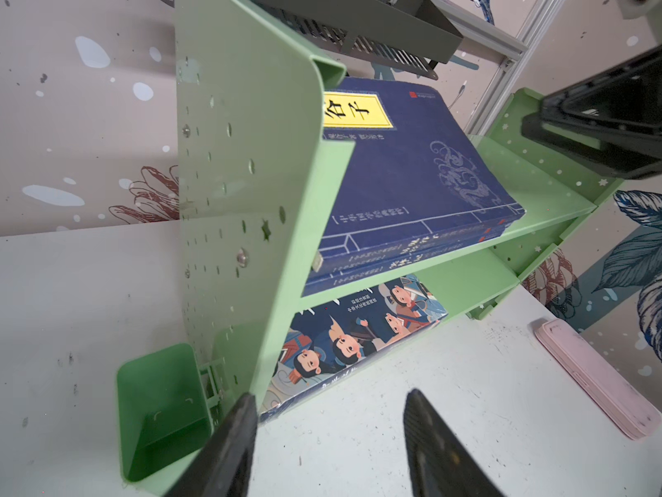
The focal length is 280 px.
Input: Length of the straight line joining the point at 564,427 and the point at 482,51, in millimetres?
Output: 721 millimetres
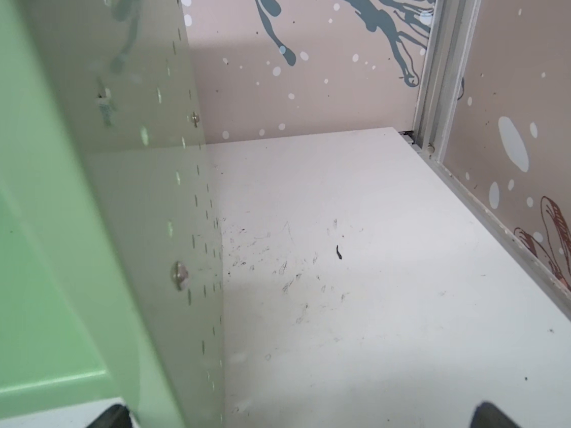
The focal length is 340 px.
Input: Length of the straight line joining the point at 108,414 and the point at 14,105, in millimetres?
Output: 73 millimetres
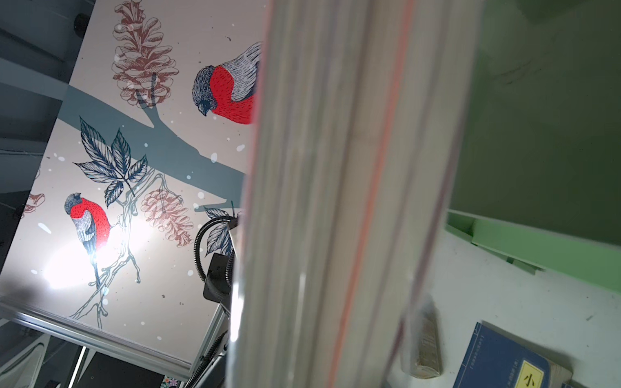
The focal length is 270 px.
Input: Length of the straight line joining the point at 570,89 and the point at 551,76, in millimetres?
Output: 19 millimetres
